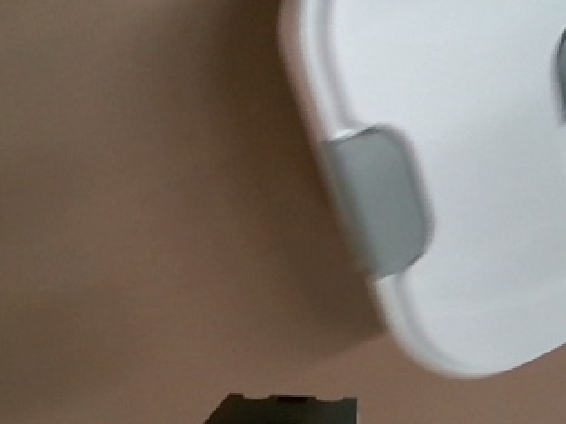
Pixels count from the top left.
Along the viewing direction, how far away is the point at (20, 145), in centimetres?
Roughly 40 centimetres.

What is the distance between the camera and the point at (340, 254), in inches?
Roughly 19 inches.

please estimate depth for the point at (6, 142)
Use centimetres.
Roughly 40 centimetres.

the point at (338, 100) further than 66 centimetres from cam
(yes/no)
No.

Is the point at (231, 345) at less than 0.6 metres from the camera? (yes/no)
Yes.

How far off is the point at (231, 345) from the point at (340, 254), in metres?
Roughly 0.09 metres.

